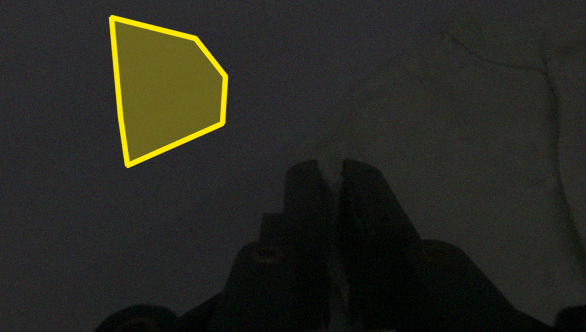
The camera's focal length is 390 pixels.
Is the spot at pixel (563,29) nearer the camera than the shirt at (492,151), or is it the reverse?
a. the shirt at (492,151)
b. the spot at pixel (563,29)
a.
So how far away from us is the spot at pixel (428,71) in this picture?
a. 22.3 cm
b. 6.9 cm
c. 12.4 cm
c.
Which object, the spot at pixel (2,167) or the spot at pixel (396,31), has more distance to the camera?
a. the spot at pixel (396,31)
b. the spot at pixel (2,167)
a.
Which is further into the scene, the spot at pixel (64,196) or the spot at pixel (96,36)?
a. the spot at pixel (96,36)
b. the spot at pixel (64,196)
a.
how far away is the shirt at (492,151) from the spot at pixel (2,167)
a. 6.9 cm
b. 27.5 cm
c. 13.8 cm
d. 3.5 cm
c.
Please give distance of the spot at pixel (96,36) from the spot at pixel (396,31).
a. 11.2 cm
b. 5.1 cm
a.
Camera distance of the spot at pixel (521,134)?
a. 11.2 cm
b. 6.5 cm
a.
